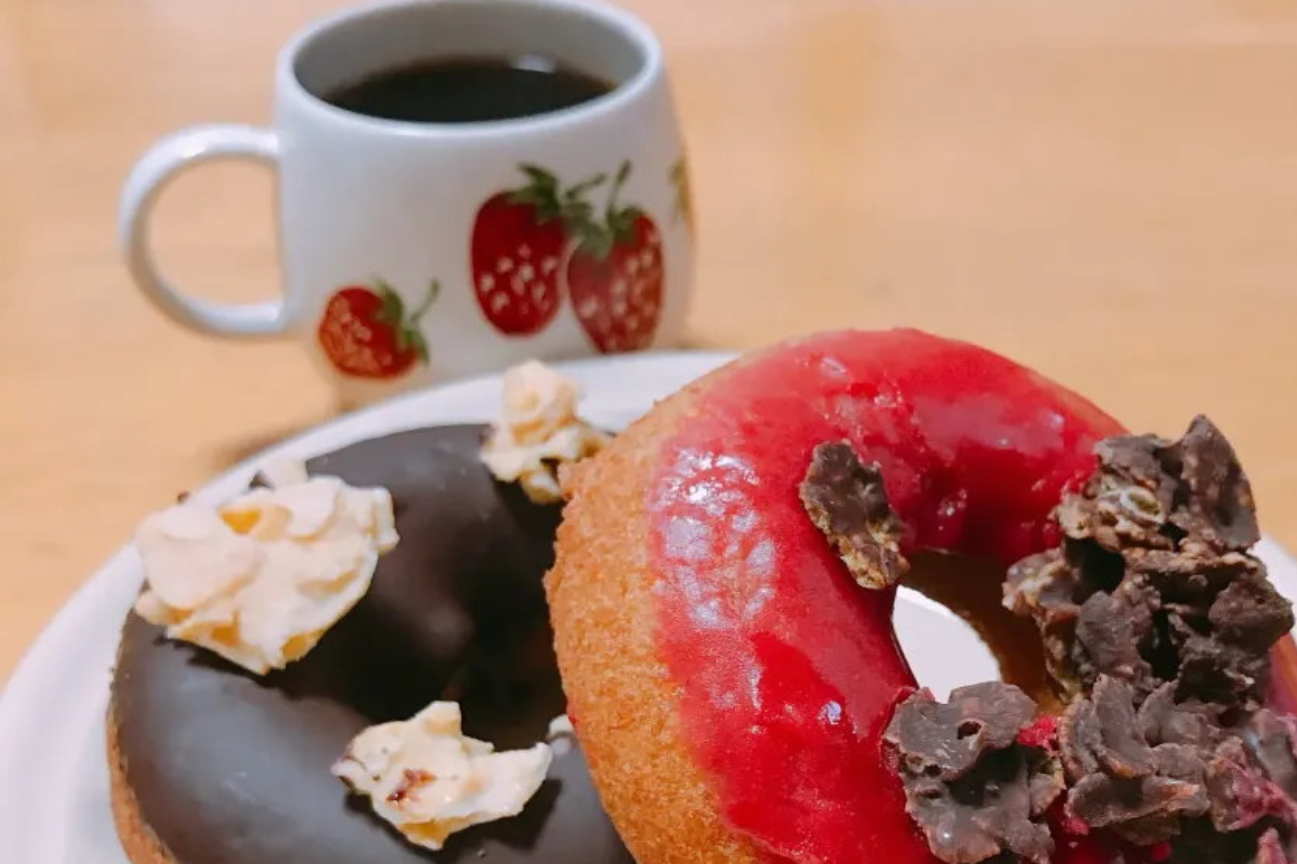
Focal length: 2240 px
- The white chocolate flake at (263, 566) is how far from the camera (cm)? Round it. Number only.
= 27
- Need depth of the donut at (990, 796) from the camera. (in cm) Round it. Number only.
= 23
- depth of the coffee mug at (455, 191)
(in cm) Round it. Number only.
= 33
- Relative to the camera, is pixel (508, 519) nearer than pixel (1203, 630)? True or false?
= False
- How far from the camera would you say the chocolate glazed donut at (328, 850) is (cm)? Round it. Number only.
= 25
- Checking: how far is the chocolate glazed donut at (328, 850) from the white chocolate flake at (263, 566) (cm)? Round it. Number only.
= 4
- What's the depth to pixel (940, 484) (cm)? Round it. Number only.
= 27
